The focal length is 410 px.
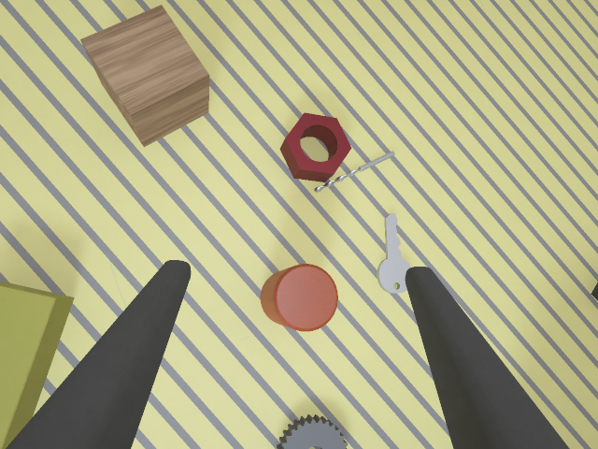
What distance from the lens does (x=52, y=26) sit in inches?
8.43

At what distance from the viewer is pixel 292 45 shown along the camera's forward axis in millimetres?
244

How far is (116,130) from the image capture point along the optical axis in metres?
0.212

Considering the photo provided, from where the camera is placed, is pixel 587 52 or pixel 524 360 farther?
pixel 587 52

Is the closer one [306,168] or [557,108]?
[306,168]

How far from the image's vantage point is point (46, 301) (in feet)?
0.554

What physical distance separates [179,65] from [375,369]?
0.598 ft

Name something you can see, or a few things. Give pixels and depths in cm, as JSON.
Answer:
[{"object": "key", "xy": [392, 261], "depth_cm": 23.0}, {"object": "cylinder", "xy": [300, 297], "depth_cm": 17.3}, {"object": "nut", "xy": [325, 135], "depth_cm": 22.8}, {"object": "block", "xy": [149, 74], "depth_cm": 18.1}]

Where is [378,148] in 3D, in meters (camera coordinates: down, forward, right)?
(-0.046, 0.245, 0.048)

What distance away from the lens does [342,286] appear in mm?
225

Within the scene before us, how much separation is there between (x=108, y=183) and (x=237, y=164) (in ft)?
0.218

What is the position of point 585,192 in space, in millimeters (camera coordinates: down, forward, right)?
(-22, 273, 193)

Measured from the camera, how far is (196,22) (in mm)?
233

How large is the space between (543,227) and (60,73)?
296mm

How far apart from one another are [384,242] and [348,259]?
24 millimetres

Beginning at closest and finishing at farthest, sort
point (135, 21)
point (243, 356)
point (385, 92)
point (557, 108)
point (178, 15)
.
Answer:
point (135, 21) → point (243, 356) → point (178, 15) → point (385, 92) → point (557, 108)

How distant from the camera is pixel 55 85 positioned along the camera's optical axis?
0.687ft

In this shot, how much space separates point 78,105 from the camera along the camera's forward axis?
21.0 centimetres
